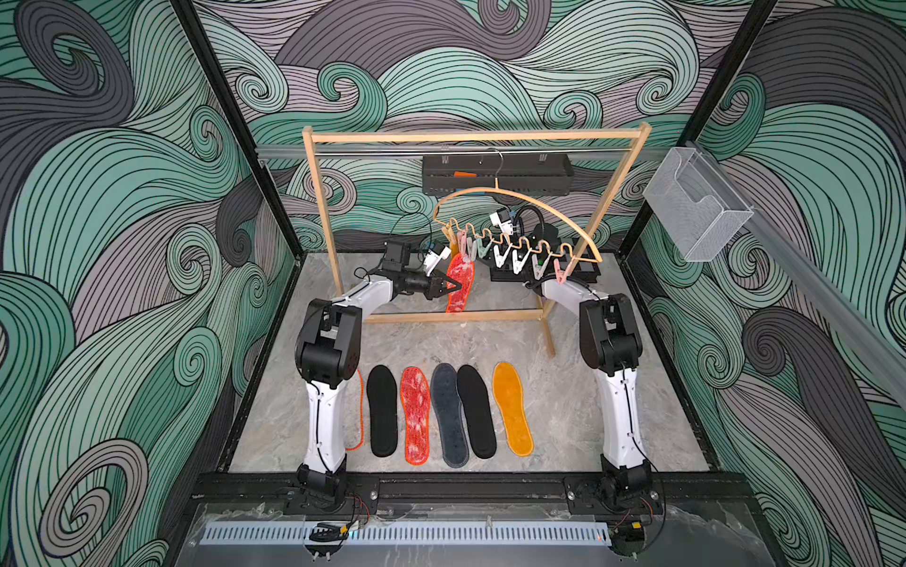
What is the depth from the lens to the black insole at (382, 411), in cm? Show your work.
Edge pixels: (382, 365), (382, 457)
True size ≈ 22.7 cm
Size in the image = 457 - 365 = 92 px
Focal length ≈ 340 px
Depth = focal length * true size / size in the image = 340 * 22.7 / 92 = 83.9 cm
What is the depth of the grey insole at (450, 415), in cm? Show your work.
Edge pixels: (441, 363), (459, 467)
True size ≈ 25.8 cm
Size in the image = sqrt((459 - 441)^2 + (467 - 363)^2) = 106 px
Depth = focal length * true size / size in the image = 340 * 25.8 / 106 = 82.8 cm
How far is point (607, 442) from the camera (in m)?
0.667
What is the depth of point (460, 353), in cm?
98.0
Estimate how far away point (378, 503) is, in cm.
74.2
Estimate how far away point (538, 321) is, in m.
1.045
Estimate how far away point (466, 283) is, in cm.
94.0
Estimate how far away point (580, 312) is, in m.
0.635
